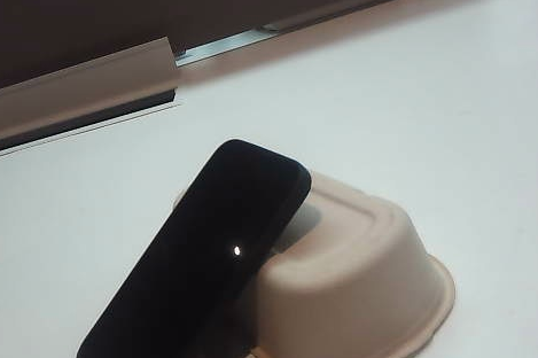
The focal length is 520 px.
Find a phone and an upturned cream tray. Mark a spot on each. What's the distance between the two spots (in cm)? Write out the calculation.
Phone: pixel (196, 281), depth ≈ 25.9 cm
Upturned cream tray: pixel (363, 281), depth ≈ 23.7 cm
Gap in the image plane ≈ 7.7 cm
Depth gap = 25.9 - 23.7 = 2.2 cm
Distance = √(gap in the image plane² + depth gap²) = √(7.7² + 2.2²) = 8.0 cm
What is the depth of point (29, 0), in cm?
68.7
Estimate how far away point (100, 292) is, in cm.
37.2
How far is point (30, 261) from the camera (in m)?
0.437
